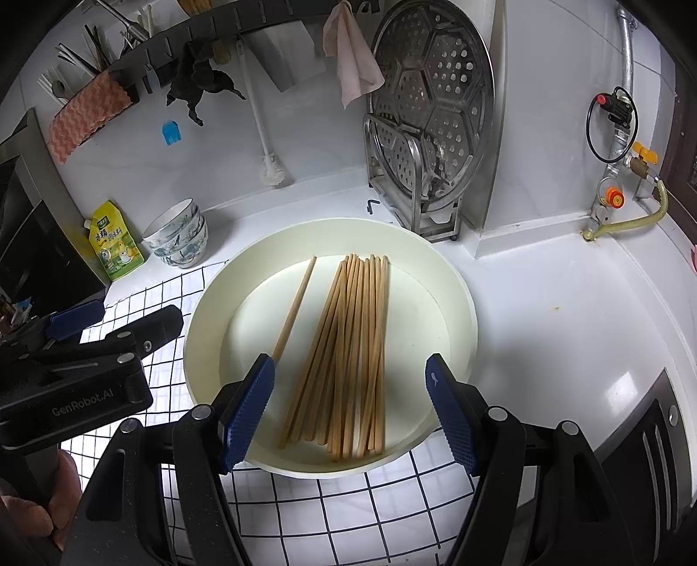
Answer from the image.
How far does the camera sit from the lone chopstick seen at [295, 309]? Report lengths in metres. around 0.319 metres
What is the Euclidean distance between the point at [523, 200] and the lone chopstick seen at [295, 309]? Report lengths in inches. around 14.3 inches
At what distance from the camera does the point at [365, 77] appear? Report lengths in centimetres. around 29.2 centimetres
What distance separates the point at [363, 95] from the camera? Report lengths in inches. around 15.3 inches
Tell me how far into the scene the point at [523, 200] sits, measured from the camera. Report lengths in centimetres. around 32.2 centimetres
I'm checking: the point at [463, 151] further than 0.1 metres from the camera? yep
